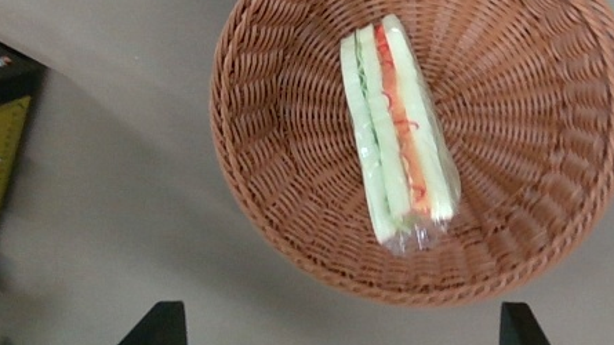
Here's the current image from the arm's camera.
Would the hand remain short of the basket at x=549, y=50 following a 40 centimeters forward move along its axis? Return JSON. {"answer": false}
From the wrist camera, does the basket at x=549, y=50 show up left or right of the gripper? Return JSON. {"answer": "right"}
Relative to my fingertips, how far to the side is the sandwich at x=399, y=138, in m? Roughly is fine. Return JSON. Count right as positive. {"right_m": 0.02}
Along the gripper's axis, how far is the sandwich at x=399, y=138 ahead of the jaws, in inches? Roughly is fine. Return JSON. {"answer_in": 7}
